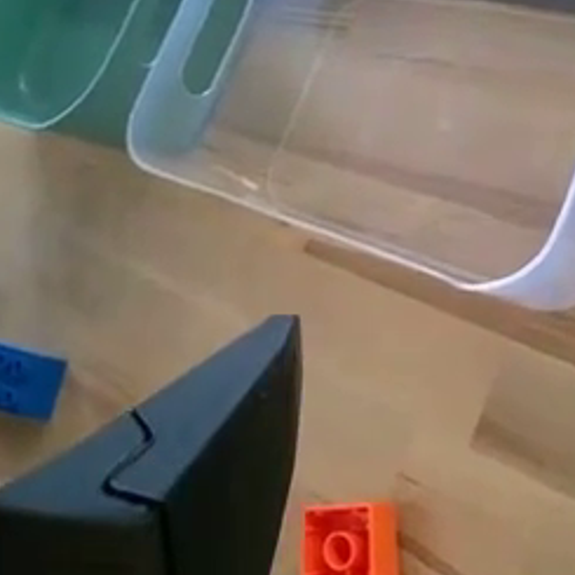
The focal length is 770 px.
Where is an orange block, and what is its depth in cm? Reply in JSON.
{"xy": [350, 559], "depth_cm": 28.8}
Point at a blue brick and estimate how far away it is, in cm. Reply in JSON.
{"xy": [8, 376], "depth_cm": 40.3}
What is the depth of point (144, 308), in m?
0.400
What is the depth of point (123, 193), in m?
0.437
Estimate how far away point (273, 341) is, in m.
0.095
